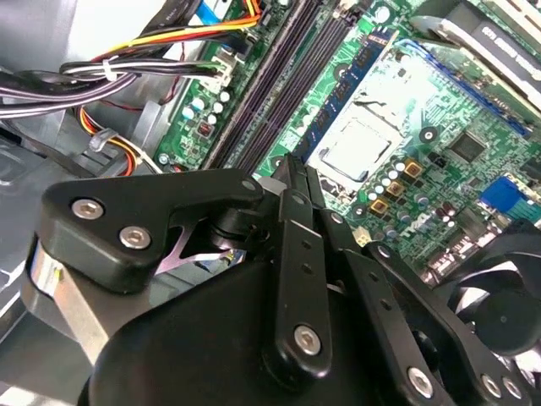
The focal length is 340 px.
Input: From the viewpoint of this shot, is the point at column 62, row 145 under 3.7 inches away?
Output: No
Input: From the viewpoint of this shot, is the point at column 286, row 161 under 10 inches away?
Output: Yes
Input: From the viewpoint of this shot, is the point at column 175, row 322 under 2 inches away?
Output: No
Input: From the viewpoint of this shot, is the point at column 193, row 23 under 4 inches away?
Output: No
Input: From the viewpoint of this shot, is the point at column 357, row 369 under 2 inches away?
Output: No
Input: From the viewpoint of this shot, is the point at column 101, row 320 under 1.2 inches away?
Output: No
Input: Find the distance between the point at column 489, row 46 and the camera. In inches, please.
Output: 5
